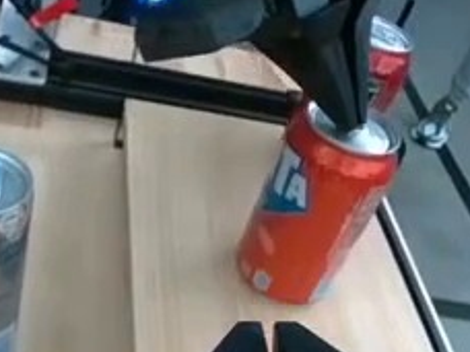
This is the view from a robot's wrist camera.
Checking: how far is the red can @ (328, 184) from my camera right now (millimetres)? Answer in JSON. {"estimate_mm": 376}
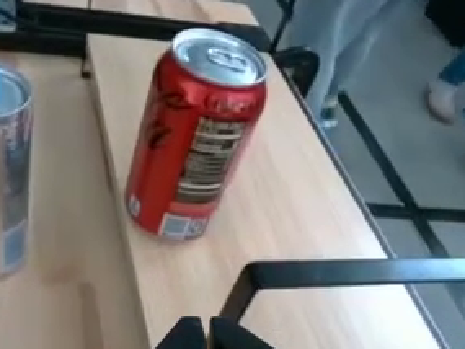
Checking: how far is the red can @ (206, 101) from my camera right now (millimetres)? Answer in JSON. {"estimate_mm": 275}
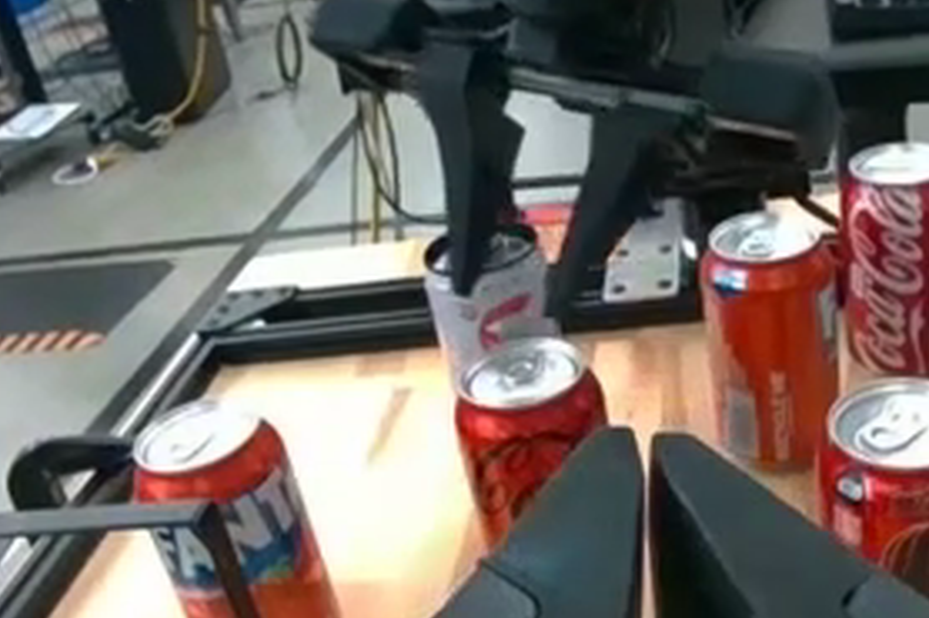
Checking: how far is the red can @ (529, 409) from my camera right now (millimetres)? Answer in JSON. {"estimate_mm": 438}
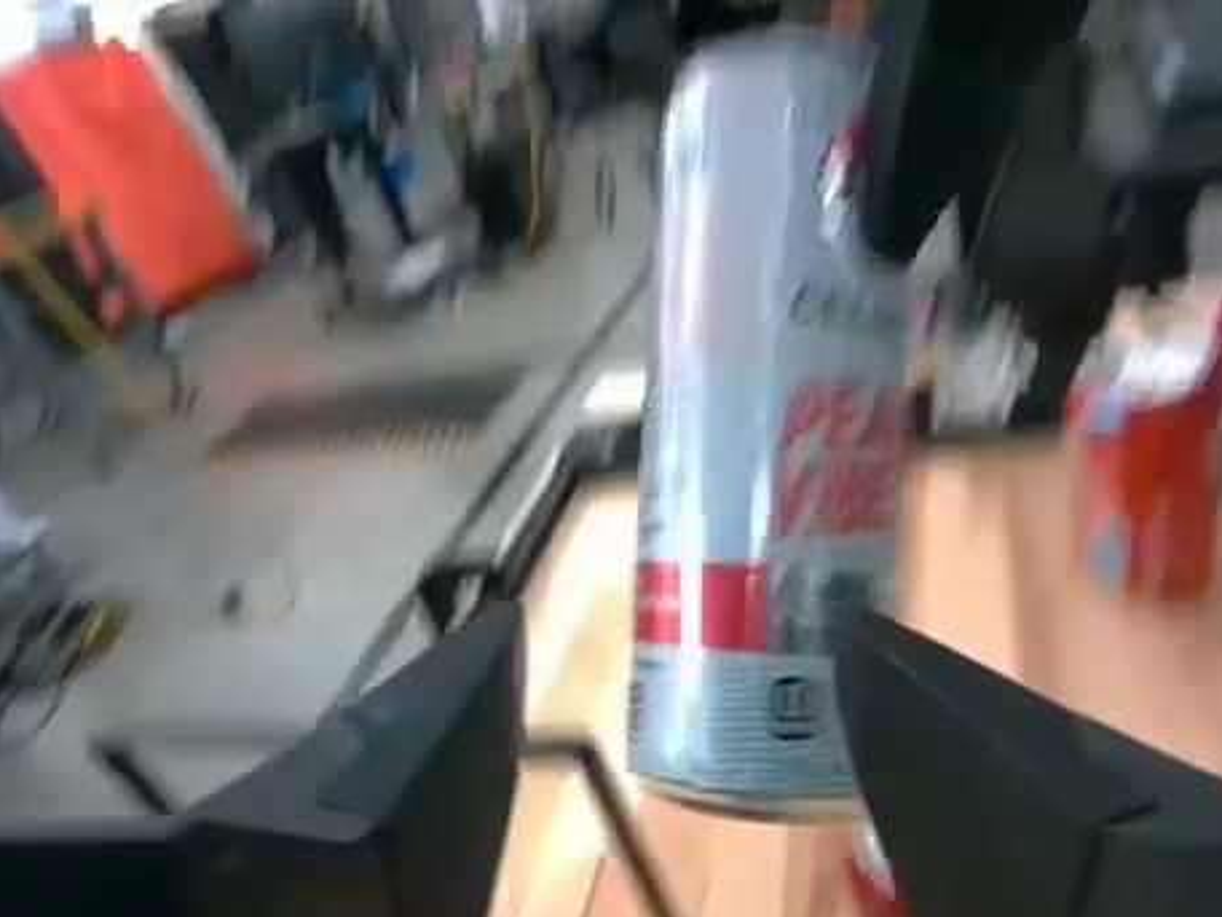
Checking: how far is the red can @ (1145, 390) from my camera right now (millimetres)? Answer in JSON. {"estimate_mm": 386}
